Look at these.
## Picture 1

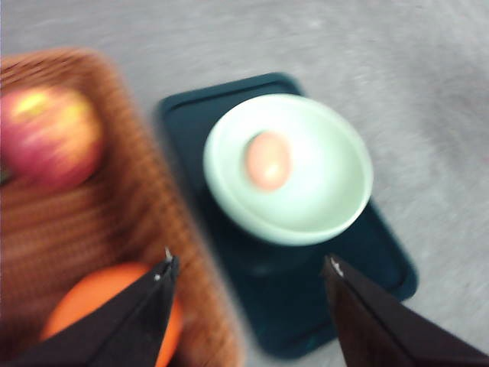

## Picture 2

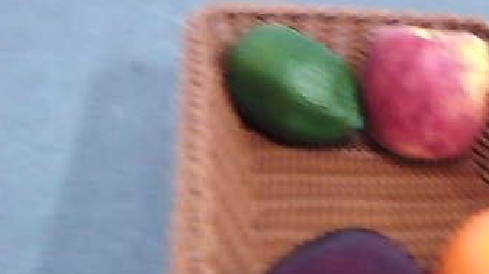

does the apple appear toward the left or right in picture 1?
left
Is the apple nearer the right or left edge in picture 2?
right
